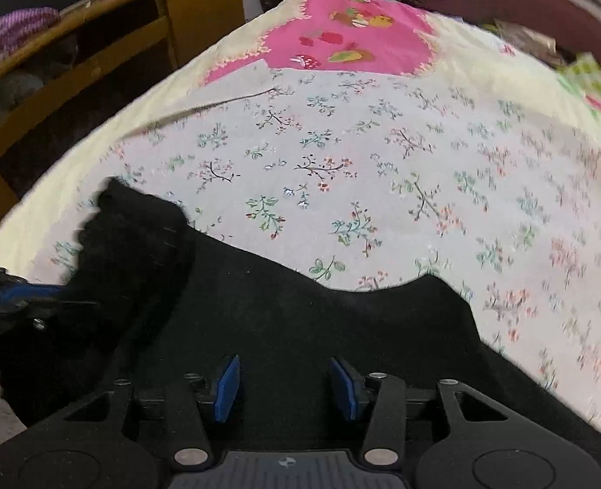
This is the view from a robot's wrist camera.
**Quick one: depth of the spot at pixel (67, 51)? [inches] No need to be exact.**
approx. 21 inches

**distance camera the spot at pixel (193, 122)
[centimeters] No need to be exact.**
approx. 38 centimeters

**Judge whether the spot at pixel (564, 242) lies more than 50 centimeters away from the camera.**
no

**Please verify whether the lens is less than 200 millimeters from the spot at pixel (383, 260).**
no

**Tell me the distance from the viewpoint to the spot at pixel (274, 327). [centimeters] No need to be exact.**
approx. 20 centimeters

